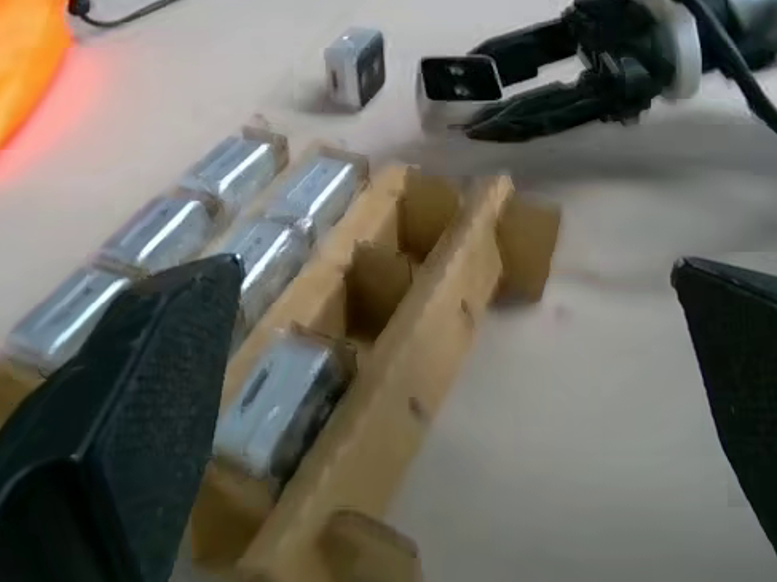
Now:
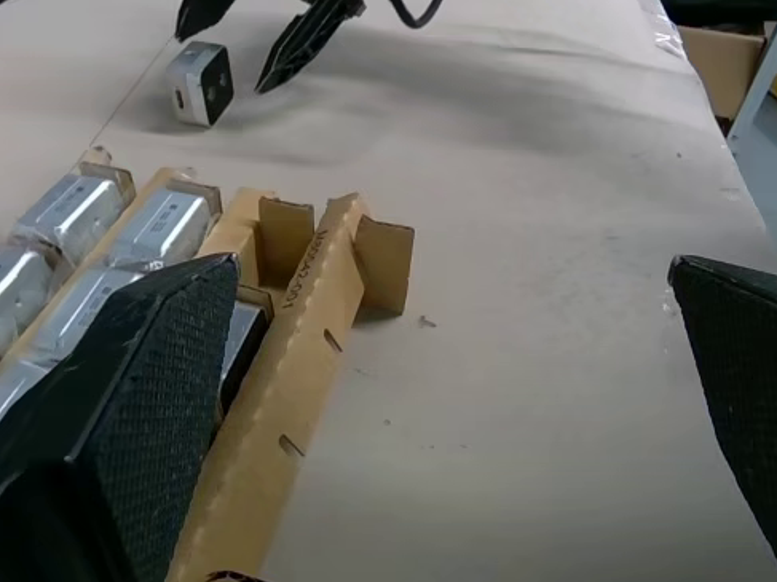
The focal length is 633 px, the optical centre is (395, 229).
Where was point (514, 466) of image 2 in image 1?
[653, 466]
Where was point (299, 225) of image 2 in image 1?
[443, 197]
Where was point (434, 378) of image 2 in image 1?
[571, 366]
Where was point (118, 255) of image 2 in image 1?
[272, 209]
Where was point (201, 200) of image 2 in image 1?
[350, 166]
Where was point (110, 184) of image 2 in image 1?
[268, 147]
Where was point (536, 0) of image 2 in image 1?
hidden
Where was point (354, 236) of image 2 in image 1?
[498, 213]
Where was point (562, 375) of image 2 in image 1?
hidden
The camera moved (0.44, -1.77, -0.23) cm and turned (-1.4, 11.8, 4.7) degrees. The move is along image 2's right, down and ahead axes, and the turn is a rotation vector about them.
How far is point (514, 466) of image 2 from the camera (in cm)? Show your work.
In image 1: (653, 466)
Lens distortion: small
Corrected for the turn = (653, 466) rotated by (1.4, -11.8, -4.7) degrees = (526, 419)
Shift in y = 419 - 466 = -47 px
Pixels from centre = 419 - 229 = 190 px
Depth = (focal length * move down - pixels from centre * move ahead) / shift = (633 * (-1.77) - 190 * (-0.23)) / (-47) = (-1120.41 - (-43.7)) / (-47) = -1076.71 / (-47) = 22.9 cm
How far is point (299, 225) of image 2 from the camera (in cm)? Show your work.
In image 1: (443, 197)
Lens distortion: small
Corrected for the turn = (443, 197) rotated by (1.4, -11.8, -4.7) degrees = (309, 183)
Shift in y = 183 - 225 = -42 px
Pixels from centre = 183 - 229 = -46 px
Depth = (focal length * move down - pixels from centre * move ahead) / shift = (633 * (-1.77) - (-46) * (-0.23)) / (-42) = (-1120.41 - 10.58) / (-42) = -1130.99 / (-42) = 26.9 cm
